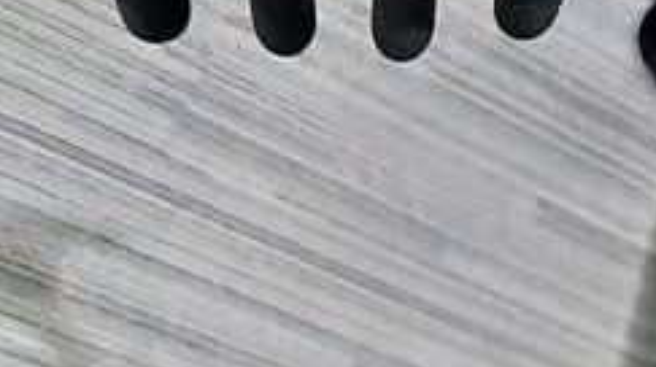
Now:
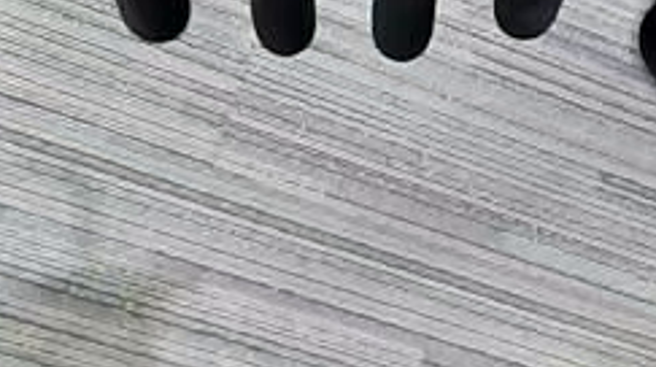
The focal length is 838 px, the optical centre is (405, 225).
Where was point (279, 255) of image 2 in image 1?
[224, 251]
